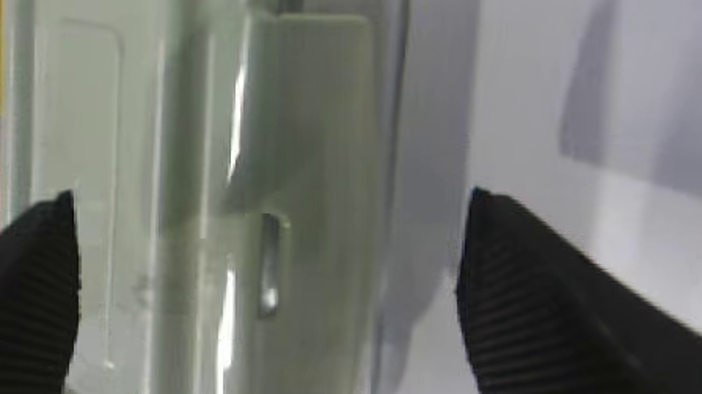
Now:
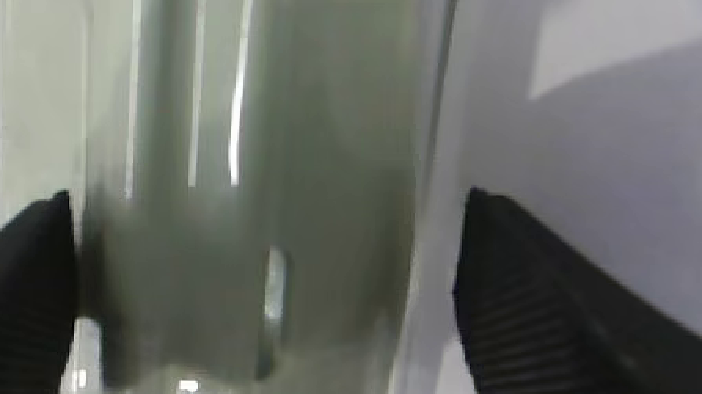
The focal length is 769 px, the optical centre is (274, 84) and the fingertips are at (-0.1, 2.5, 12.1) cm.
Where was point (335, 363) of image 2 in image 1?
[320, 307]
